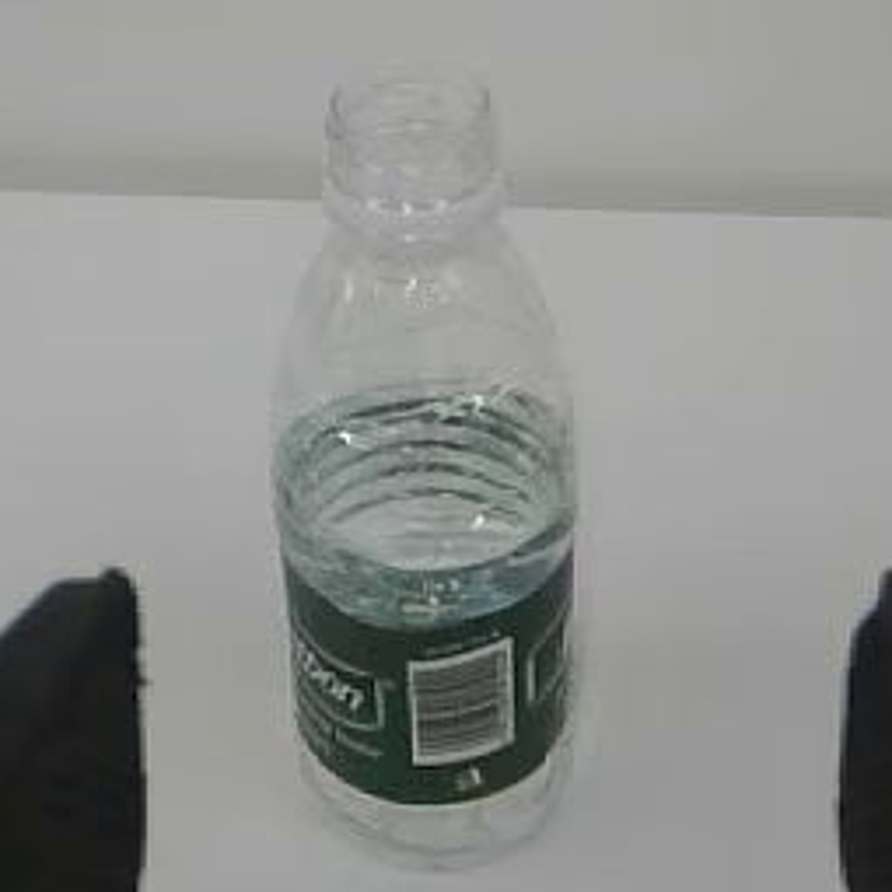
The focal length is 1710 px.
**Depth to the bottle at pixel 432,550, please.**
0.32 metres

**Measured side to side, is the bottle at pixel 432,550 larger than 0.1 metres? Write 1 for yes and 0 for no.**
0

